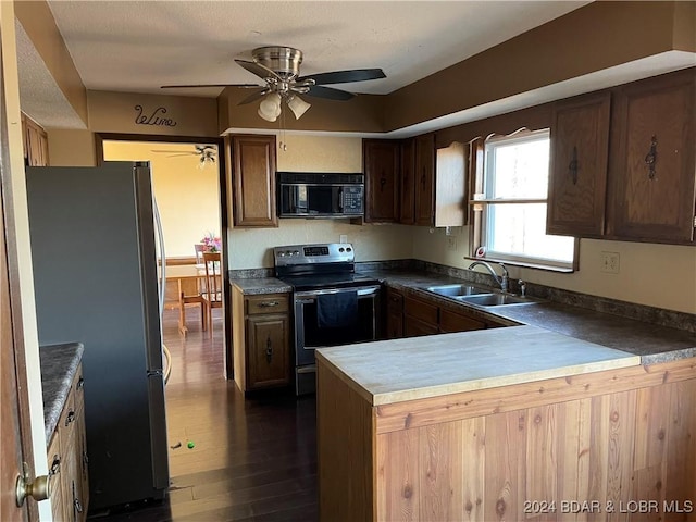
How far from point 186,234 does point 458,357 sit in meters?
6.69

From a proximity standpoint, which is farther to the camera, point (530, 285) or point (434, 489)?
point (530, 285)

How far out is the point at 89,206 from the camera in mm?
2443

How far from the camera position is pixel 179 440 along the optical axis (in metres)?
3.37

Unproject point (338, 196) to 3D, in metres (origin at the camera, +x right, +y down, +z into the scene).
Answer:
(-0.08, -0.55, 4.40)

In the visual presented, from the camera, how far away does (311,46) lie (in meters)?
2.83

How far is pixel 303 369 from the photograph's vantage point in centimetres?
408

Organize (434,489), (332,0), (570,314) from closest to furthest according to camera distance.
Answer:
(434,489) → (332,0) → (570,314)

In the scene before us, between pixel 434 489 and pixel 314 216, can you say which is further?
pixel 314 216

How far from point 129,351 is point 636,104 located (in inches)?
106

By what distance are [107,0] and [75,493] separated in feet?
6.84

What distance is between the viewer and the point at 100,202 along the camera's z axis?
8.07ft

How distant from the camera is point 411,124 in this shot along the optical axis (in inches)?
151

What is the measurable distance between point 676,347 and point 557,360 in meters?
0.61

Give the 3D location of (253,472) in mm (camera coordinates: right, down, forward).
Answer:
(-543, 1220, 2969)

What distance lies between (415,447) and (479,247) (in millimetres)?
2519

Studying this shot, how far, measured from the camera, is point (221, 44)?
2.78 metres

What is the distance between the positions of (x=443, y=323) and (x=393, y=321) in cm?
78

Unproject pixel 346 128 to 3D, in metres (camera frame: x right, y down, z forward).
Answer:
(-0.01, -1.07, 4.18)

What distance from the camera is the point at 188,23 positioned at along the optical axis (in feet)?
8.11

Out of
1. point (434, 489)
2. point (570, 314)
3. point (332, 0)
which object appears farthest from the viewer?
point (570, 314)

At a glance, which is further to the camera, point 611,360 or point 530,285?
point 530,285

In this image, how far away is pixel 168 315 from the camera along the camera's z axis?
7121 millimetres
